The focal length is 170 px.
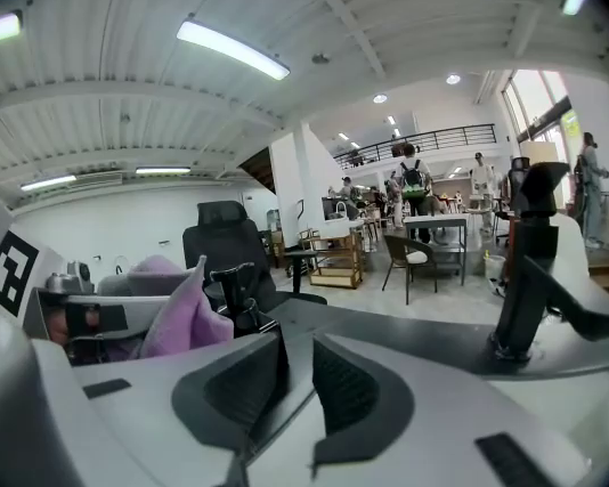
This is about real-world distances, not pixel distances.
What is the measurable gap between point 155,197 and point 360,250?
199.56 inches

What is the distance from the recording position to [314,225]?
9.319 feet

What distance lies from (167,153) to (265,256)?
3.460m

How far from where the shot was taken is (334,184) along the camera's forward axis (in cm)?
516.7

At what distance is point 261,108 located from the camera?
243.7cm

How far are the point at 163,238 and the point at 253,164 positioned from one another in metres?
3.133

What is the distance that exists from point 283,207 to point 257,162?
1.668 meters

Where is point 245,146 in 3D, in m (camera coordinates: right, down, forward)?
(-1.272, -2.157, 3.415)

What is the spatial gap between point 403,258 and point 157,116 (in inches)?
148.78

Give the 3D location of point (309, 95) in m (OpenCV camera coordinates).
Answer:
(0.109, -2.364, 2.280)

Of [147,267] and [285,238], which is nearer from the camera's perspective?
[147,267]

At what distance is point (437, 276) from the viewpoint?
1.858 m

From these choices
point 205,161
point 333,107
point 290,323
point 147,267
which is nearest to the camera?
point 147,267

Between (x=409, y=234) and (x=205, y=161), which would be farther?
(x=205, y=161)

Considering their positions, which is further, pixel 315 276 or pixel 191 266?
pixel 315 276

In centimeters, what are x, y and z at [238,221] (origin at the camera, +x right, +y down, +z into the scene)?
(-45.0, -15.2, 113.3)

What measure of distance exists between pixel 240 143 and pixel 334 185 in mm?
2966

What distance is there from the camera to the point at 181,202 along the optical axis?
4.166 metres

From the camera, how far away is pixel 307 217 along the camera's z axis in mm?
2896

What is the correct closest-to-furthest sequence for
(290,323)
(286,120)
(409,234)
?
1. (290,323)
2. (409,234)
3. (286,120)

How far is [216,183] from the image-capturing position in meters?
4.663

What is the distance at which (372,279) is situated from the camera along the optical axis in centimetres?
220.6

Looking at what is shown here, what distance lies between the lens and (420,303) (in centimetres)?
142.5
